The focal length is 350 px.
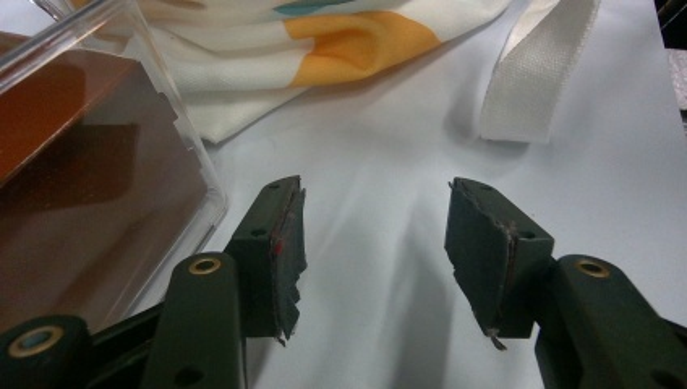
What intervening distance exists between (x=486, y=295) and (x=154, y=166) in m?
0.093

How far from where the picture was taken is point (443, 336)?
10.8 centimetres

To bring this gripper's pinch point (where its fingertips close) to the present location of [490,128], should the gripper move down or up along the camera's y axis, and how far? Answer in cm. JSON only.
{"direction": "up", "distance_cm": 3.2}

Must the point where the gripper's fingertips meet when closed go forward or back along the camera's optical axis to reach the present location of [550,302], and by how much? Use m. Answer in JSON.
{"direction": "back", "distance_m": 0.046}

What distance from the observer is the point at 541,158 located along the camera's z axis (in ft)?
0.487

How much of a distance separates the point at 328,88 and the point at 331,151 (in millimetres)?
41

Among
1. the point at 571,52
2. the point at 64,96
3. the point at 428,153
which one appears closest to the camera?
the point at 64,96

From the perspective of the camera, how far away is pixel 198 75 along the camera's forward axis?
0.430 ft

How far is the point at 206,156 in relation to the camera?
0.389ft

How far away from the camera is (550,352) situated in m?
0.066

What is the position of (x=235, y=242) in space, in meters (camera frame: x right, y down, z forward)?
(-0.022, 0.010, 0.073)

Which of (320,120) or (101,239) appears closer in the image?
(101,239)

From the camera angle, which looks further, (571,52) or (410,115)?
(410,115)

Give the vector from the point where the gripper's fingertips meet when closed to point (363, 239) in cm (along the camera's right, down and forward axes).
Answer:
(-0.2, 0.8, 1.3)

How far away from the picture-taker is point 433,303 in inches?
4.47

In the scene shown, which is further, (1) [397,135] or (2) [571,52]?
(1) [397,135]

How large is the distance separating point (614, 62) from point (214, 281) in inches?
8.81

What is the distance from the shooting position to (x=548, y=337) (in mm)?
67

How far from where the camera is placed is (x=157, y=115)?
3.70 inches

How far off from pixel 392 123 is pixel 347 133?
2.1 cm

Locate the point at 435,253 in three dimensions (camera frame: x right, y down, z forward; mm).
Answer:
(32, 21, 124)

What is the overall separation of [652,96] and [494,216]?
0.524ft

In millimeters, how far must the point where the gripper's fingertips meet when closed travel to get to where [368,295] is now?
26

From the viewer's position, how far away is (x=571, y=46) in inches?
3.96

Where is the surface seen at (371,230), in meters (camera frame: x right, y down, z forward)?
(0.010, 0.013, 0.128)

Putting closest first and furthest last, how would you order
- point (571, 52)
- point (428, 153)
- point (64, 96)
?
point (64, 96) < point (571, 52) < point (428, 153)

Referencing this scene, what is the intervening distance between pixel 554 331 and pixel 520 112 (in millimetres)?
77
